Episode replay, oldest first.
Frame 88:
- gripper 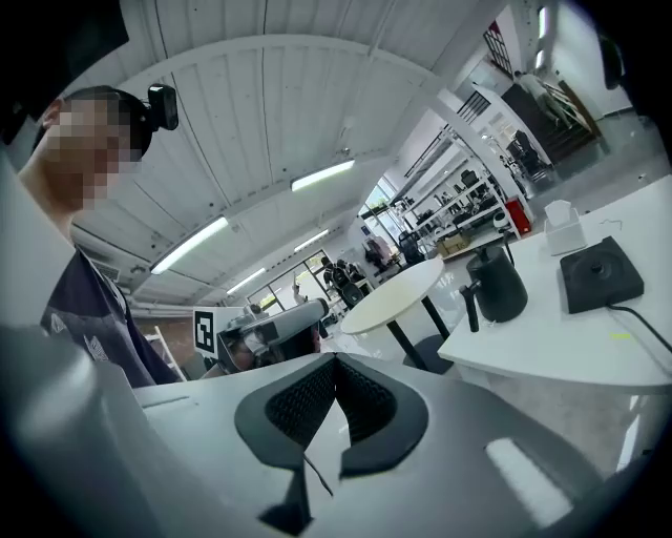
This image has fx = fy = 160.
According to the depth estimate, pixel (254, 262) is 3.7 m from the camera.
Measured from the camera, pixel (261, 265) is 4.1 m away.
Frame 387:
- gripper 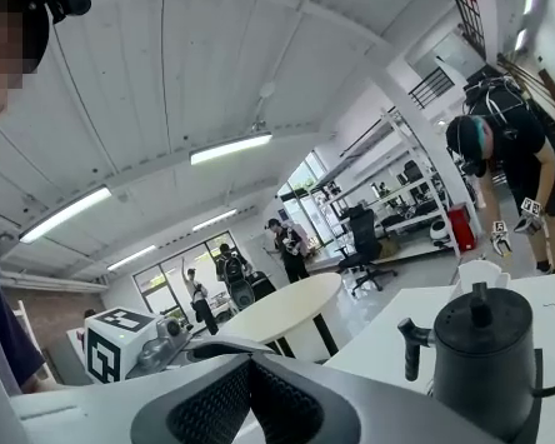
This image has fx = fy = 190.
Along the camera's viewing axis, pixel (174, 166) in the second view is 2.2 m out.
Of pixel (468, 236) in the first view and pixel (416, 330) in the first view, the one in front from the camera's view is pixel (416, 330) in the first view.
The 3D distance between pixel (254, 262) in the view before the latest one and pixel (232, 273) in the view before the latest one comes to 0.6 m.
